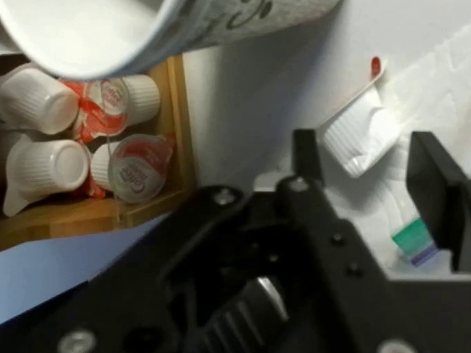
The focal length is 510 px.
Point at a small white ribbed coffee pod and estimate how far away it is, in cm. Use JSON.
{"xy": [46, 170], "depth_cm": 25.7}
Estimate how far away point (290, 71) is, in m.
0.242
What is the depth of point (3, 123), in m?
0.283
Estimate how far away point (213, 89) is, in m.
0.269
